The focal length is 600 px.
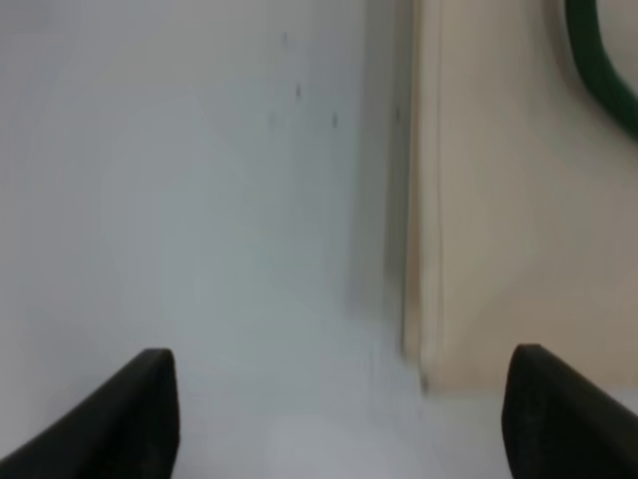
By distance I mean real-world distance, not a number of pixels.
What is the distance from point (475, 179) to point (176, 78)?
165 mm

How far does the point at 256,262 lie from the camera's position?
32.8 cm

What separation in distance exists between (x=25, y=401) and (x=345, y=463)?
7.10 inches

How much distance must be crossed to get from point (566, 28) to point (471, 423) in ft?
0.713

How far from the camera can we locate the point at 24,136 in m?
0.322

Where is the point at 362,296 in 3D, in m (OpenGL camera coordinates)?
(0.024, -0.033, -0.329)

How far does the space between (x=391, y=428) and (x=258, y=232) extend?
0.132m

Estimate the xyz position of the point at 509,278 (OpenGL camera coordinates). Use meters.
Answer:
(0.101, -0.023, -0.320)

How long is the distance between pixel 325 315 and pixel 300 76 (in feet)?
0.422

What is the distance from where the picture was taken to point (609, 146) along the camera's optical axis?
0.319 metres

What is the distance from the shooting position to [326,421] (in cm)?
34.0

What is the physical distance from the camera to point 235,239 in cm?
32.6

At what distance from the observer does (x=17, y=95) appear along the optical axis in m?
0.321

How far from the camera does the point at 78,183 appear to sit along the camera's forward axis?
32.4 centimetres

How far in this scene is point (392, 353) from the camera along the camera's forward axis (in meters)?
0.336

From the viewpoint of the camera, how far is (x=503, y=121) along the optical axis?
0.319 meters

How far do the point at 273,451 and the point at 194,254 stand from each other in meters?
0.119

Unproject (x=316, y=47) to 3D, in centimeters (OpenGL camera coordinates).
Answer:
(-0.1, 9.9, -32.0)
